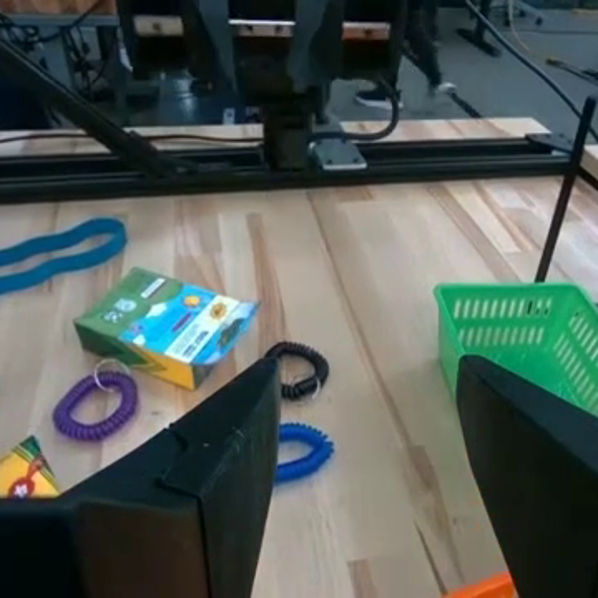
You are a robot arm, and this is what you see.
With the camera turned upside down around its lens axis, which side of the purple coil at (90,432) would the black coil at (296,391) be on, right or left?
left
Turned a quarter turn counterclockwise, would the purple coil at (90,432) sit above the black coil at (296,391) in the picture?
no
